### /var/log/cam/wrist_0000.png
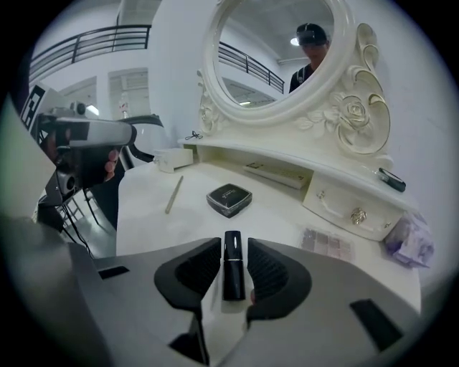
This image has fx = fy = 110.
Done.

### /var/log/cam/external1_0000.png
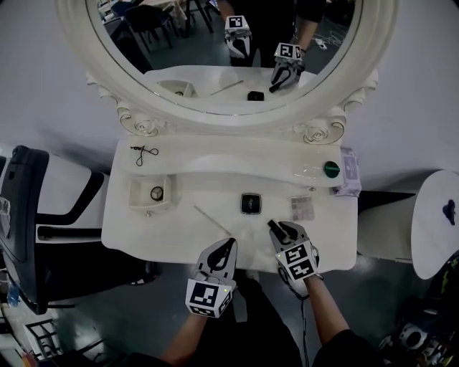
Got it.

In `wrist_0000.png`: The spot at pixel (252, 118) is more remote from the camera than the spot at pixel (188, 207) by 0.09m.
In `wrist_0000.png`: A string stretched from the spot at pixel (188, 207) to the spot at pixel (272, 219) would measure 0.15m.
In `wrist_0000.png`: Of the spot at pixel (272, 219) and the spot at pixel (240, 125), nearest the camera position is the spot at pixel (272, 219).
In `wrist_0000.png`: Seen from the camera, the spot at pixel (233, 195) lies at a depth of 0.19m.
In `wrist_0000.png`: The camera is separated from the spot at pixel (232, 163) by 0.41m.
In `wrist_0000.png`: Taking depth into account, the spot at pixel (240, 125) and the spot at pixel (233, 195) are 0.27m apart.
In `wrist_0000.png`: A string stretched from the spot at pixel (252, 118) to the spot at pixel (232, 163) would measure 0.17m.
